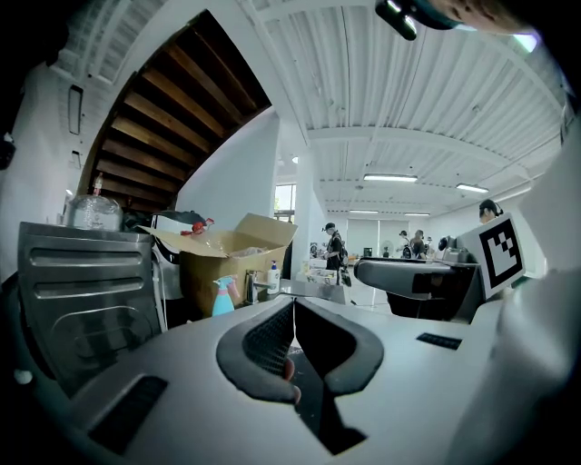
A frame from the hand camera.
Pick the farther one: the spot at pixel column 227, row 260 or the spot at pixel column 328, row 115. spot at pixel column 328, row 115
Who's farther from the camera here, the spot at pixel column 279, row 225 or the spot at pixel column 308, row 226? spot at pixel column 308, row 226
From the camera, how far is the spot at pixel column 292, row 248 in centimetres? 203
